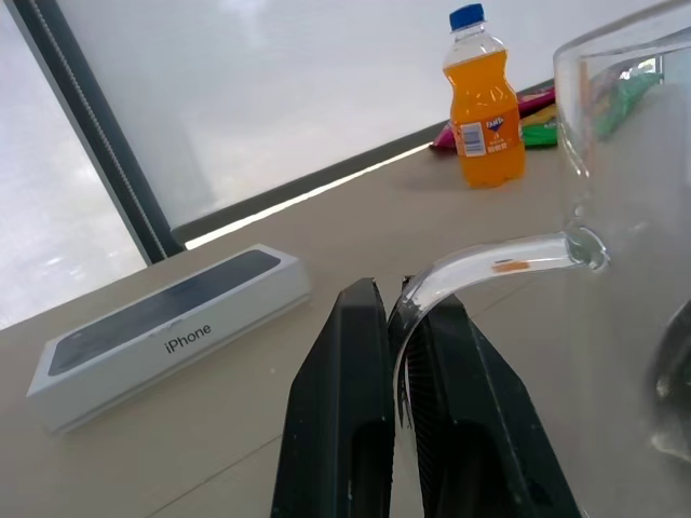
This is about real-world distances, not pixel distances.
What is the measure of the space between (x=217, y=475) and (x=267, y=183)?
23.18 inches

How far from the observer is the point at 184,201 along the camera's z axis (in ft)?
2.231

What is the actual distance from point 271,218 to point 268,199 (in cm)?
18.4

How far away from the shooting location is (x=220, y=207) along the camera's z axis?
0.700 metres

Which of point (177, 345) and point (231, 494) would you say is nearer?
point (231, 494)

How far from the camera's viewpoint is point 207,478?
0.179 metres

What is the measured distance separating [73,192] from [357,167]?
452mm

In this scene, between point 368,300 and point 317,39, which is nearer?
point 368,300

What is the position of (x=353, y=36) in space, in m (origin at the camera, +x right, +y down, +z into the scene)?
(0.013, -0.375, 0.712)

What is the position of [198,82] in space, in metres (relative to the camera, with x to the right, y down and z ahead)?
(-0.225, -0.272, 0.651)

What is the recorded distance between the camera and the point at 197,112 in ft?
2.168

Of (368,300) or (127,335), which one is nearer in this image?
(368,300)

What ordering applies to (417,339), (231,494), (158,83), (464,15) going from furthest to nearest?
1. (158,83)
2. (464,15)
3. (231,494)
4. (417,339)

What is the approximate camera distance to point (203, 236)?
69.9cm

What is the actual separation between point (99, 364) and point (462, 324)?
244 millimetres

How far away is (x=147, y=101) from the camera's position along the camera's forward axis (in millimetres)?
634

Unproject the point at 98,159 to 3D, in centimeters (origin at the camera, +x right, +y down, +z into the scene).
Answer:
(-37.1, -15.2, 63.9)

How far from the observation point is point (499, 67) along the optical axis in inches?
14.57

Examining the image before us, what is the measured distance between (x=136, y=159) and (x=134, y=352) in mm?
484

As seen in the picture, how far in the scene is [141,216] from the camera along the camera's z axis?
66.1 centimetres

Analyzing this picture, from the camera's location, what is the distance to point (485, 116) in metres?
0.377

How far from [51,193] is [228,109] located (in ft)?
0.961

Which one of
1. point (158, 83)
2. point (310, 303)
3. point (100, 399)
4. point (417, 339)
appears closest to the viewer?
point (417, 339)
